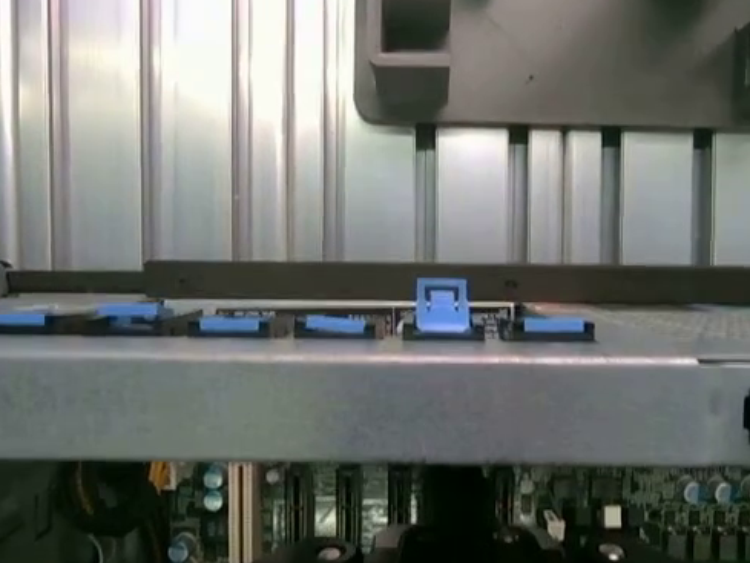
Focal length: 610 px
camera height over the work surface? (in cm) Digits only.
25.8

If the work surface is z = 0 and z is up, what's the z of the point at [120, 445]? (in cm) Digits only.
16.8

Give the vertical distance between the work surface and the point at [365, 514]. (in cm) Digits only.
2.1

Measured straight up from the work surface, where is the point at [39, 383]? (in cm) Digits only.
16.8

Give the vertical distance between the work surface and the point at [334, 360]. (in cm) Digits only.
16.7

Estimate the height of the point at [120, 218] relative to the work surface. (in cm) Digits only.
0.0

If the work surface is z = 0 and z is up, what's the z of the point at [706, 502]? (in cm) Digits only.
2.5

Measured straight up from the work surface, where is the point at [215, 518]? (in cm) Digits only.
2.3

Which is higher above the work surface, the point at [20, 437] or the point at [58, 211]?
point at [20, 437]

